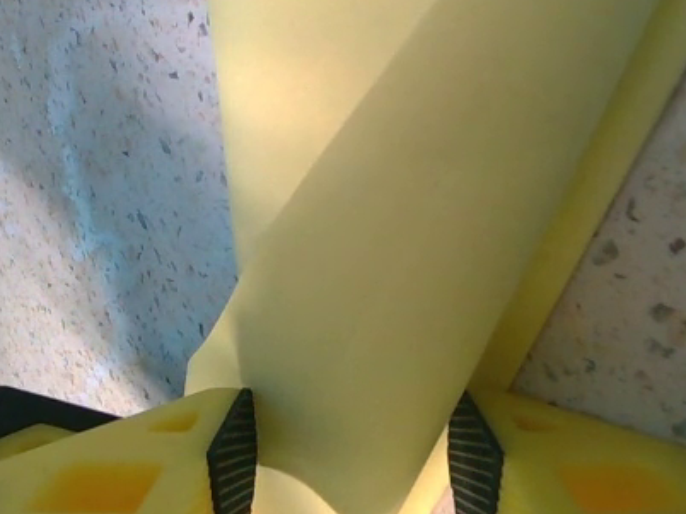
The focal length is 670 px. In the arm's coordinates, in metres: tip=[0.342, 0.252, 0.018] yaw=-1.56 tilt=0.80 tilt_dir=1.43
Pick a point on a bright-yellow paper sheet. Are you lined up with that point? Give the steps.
Bright-yellow paper sheet: at (449, 67)
Where the gripper would land if lowered vertically: (353, 420)
Offset right in the picture ≈ 0.012 m
Offset up in the picture ≈ 0.051 m
Picture right, in the arm's axes = (cos(yaw), sin(yaw)) = (cos(-1.56), sin(-1.56)) = (0.011, -1.000)
Picture up, in the arm's axes = (-sin(yaw), cos(yaw)) = (1.000, 0.011)
Move = offset right × picture right + offset up × picture up = 0.012 × (0.011, -1.000) + 0.051 × (1.000, 0.011) = (0.051, -0.011) m
Target = tip + move = (0.342, 0.252) + (0.051, -0.011) = (0.393, 0.241) m
Length of the move = √(0.051² + (-0.011)²) = 0.052 m
Lined up (within 0.02 m)? 0.052 ≥ 0.02, so no
